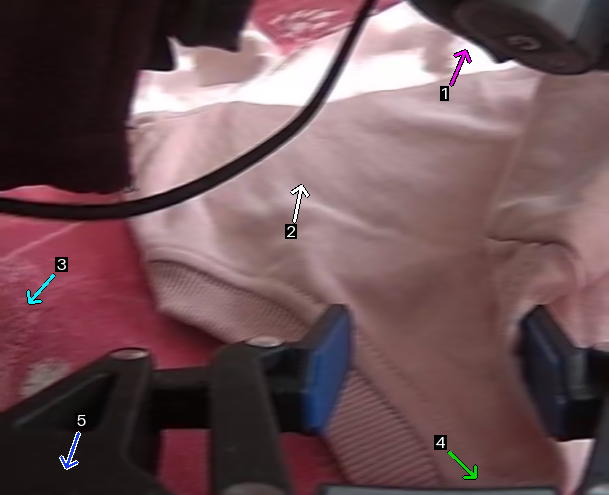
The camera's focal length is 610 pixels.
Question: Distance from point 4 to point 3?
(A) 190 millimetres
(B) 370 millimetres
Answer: (A) 190 millimetres

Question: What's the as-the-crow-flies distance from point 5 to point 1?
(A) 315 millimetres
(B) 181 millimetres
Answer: (A) 315 millimetres

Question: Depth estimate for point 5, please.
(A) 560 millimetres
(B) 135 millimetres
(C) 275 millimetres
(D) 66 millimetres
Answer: (D) 66 millimetres

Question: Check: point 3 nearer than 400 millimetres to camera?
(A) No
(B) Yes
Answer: (B) Yes

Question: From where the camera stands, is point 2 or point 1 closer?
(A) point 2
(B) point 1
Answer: (A) point 2

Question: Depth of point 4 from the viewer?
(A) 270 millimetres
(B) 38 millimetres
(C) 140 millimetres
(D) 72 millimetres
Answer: (C) 140 millimetres

